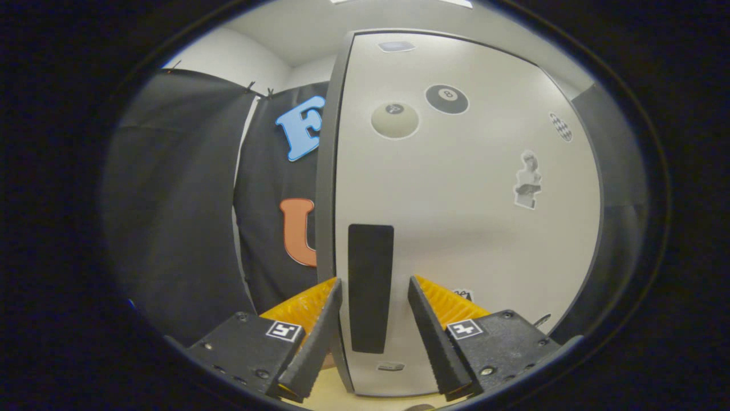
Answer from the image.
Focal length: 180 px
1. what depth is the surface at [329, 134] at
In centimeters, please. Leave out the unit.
14.9
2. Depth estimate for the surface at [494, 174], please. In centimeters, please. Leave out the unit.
12.5
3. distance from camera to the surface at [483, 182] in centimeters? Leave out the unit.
12.5
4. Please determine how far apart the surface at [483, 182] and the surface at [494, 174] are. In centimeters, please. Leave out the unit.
1.5
